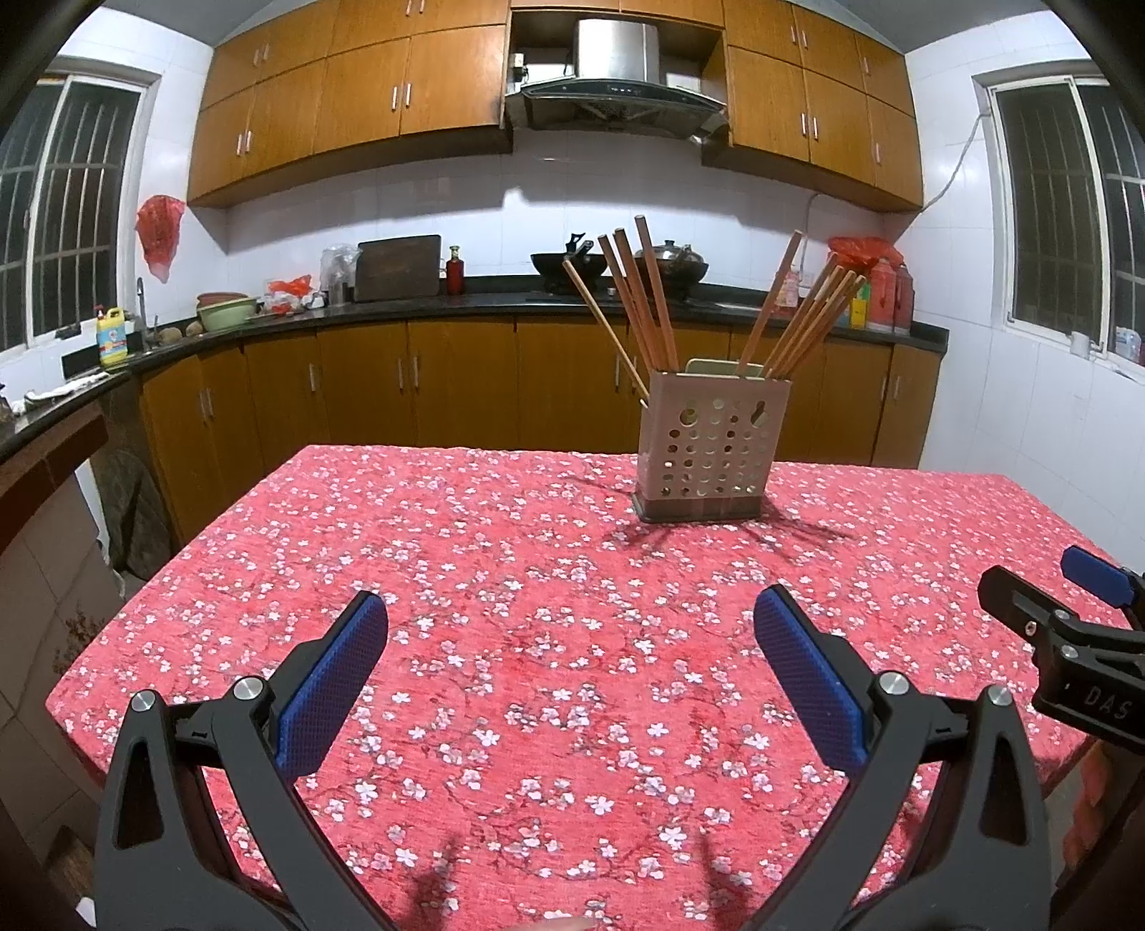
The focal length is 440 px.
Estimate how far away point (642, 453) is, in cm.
41.0
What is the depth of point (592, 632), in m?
0.277
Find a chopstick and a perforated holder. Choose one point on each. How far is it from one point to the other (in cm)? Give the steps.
Chopstick: at (745, 360), depth ≈ 39.1 cm
Perforated holder: at (709, 425), depth ≈ 37.3 cm
Offset across the image ≈ 7.9 cm
Depth offset = 39.1 − 37.3 = 1.8 cm
Total distance = √(offset across the image² + depth offset²) = √(7.9² + 1.8²) = 8.1 cm
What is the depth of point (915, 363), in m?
1.500
